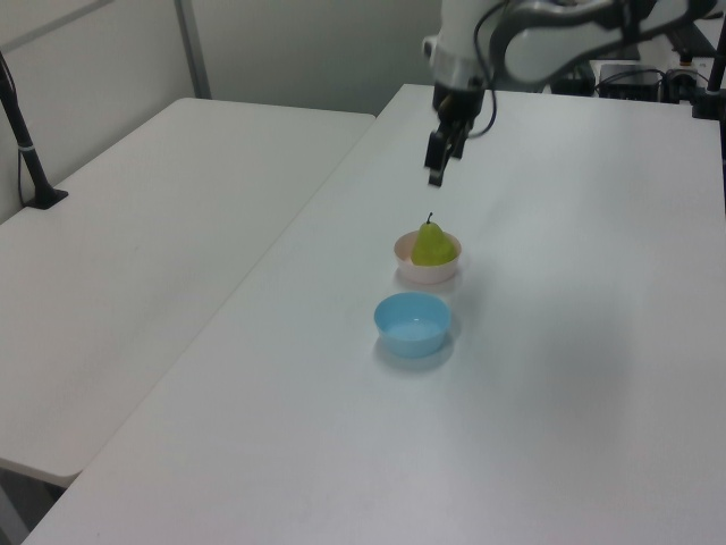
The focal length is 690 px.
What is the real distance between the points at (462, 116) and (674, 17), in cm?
31.0
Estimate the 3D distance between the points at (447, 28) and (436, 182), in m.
0.233
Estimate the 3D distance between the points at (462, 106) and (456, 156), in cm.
15.7
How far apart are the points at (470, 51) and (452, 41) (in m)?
0.028
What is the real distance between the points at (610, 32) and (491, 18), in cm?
16.4
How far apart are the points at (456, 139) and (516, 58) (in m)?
0.222
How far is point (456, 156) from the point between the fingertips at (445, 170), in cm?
4.4
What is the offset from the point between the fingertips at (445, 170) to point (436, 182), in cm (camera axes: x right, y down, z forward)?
-2.0, 2.5, -4.9
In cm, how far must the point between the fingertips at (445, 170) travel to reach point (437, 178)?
6.1
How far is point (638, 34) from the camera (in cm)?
80.0
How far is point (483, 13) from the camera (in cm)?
89.3
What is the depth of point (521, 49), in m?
0.821
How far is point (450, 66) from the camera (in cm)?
95.2
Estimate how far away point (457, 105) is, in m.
0.993
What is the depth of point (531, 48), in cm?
81.7
